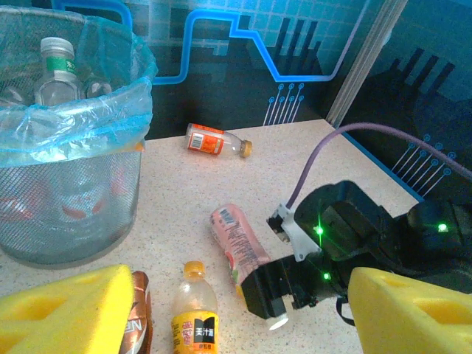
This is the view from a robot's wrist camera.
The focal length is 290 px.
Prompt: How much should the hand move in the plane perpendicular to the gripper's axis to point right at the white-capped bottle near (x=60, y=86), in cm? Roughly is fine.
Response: left by 25 cm, then up by 0 cm

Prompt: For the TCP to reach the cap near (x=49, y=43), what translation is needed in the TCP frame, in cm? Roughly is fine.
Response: left by 26 cm, then up by 6 cm, then forward by 36 cm

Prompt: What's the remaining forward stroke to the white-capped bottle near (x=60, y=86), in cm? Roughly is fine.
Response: 34 cm

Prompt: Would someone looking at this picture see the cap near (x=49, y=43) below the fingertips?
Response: no

